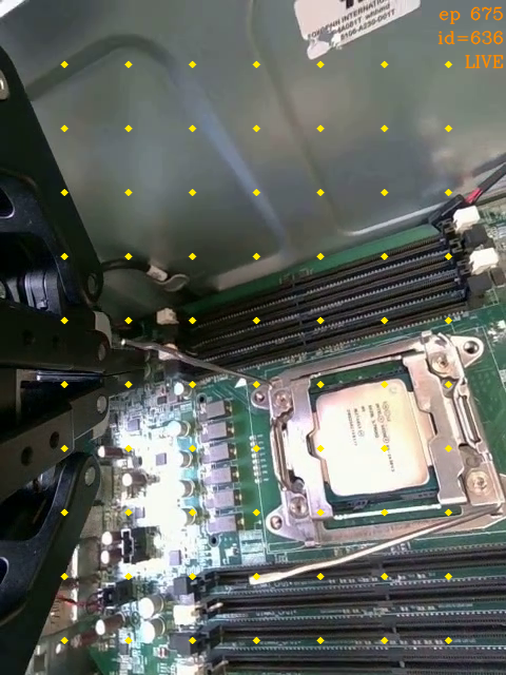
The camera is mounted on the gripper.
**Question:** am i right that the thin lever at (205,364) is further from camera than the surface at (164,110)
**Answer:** Yes.

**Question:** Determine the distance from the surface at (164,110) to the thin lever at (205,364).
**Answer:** 11.6 cm.

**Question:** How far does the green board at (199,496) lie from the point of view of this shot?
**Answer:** 19.9 cm.

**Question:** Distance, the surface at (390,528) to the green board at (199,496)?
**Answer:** 8.8 cm.

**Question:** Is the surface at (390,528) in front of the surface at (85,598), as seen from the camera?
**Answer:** Yes.

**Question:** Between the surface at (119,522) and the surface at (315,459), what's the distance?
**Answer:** 11.2 cm.

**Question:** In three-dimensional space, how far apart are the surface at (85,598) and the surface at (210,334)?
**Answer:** 14.4 cm.

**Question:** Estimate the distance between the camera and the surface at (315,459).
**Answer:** 17.5 cm.

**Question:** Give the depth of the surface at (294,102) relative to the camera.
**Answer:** 13.1 cm.

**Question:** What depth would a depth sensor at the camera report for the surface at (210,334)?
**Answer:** 22.3 cm.

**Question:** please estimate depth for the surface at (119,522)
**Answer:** 21.4 cm.

